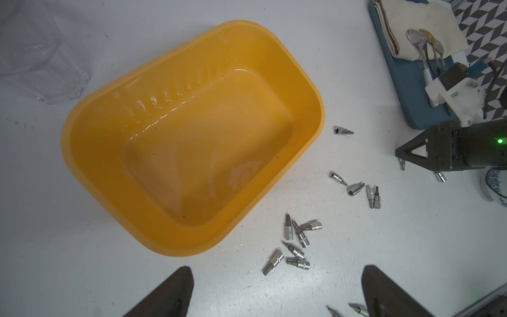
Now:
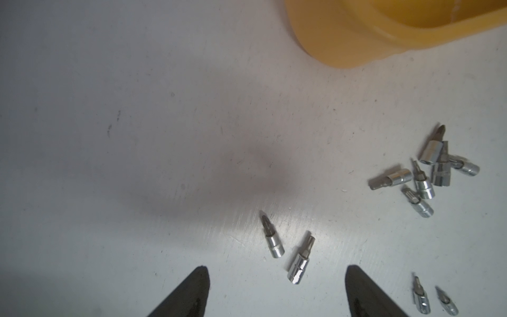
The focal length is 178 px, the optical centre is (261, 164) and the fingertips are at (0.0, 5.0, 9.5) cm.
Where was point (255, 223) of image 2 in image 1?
out of view
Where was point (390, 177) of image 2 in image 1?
[271, 262]
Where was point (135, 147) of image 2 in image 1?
out of view
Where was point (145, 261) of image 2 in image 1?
out of view
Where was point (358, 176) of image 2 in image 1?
[254, 271]
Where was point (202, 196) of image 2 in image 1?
out of view
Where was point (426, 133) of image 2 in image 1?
[282, 222]
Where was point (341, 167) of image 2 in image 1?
[240, 274]
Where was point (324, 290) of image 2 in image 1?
out of view
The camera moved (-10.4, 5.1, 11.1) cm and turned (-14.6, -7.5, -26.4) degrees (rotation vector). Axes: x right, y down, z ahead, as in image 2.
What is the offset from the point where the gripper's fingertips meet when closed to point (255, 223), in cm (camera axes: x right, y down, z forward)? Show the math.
Same point in image 1: out of view, so can't triangulate
Depth by eye ~ 14.3 cm
Right of the camera ~ -0.5 cm
Down from the camera ~ 4.5 cm
From the fingertips = (right, down, depth) - fingertips = (-0.5, 4.5, 14.3) - (0.0, 5.0, 9.5) = (-0.5, -0.5, 4.8) cm
If I closed now, would that point be between the fingertips? no
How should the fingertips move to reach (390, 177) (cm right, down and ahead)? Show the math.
Same point in image 1: (271, 262)
Lens distortion: small
With the camera's turn undone = (271, 262) rotated by (14.6, 7.5, 26.4) degrees = (261, 210)
Shift in x = 261 - 390 = -129 px
Pixels from centre = 261 - 261 = 0 px
Depth = (focal length * move right - pixels from centre * move ahead) / shift = (178 * (-10.4) - 0 * 11.1) / (-129) = (-1851.2 - 0) / (-129) = -1851.2 / (-129) = 14.4 cm
Right of the camera = (x - centre x) * depth / focal length = (390 - 261) * 14.4 / 178 = 10.4 cm
Down from the camera = (y - centre y) * depth / focal length = (177 - 164) * 14.4 / 178 = 1.1 cm
From the fingertips = (right, down, depth) - fingertips = (10.4, 1.1, 14.4) - (0.0, 5.0, 9.5) = (10.4, -3.9, 4.9) cm
If I closed now, would that point be between the fingertips? no
